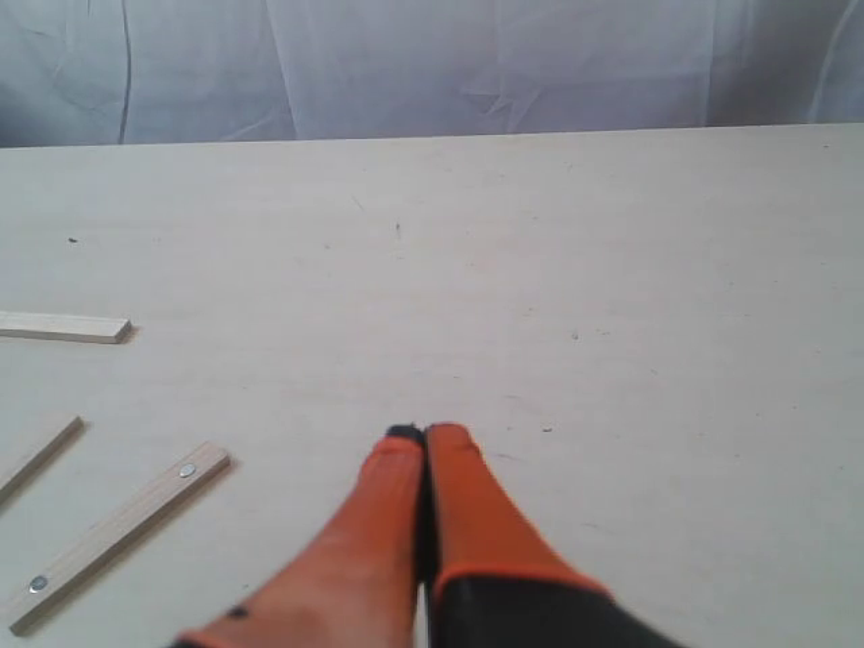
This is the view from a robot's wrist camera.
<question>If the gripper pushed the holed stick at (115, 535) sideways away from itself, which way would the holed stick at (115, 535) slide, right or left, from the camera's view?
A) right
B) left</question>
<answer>B</answer>
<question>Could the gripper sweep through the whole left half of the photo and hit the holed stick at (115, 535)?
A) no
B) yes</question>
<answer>B</answer>
